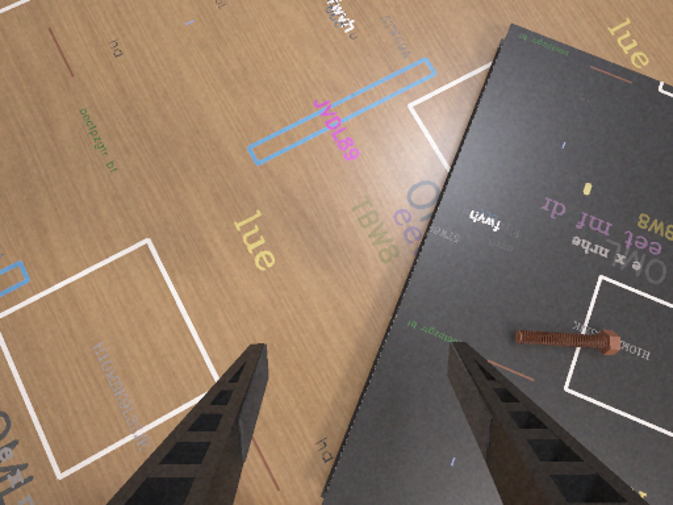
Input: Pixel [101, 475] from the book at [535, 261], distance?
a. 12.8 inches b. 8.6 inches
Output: b.
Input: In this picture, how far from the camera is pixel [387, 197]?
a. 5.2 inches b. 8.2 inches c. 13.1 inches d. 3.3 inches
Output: b.
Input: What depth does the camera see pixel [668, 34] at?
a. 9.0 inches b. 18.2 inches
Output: a.
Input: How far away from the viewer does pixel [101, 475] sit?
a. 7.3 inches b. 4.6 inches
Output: a.
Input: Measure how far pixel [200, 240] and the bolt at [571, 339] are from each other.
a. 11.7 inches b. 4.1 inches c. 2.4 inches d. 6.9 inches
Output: d.
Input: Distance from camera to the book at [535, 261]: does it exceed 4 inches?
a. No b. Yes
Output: b.
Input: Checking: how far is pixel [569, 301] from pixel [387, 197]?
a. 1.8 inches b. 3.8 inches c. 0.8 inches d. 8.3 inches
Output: b.
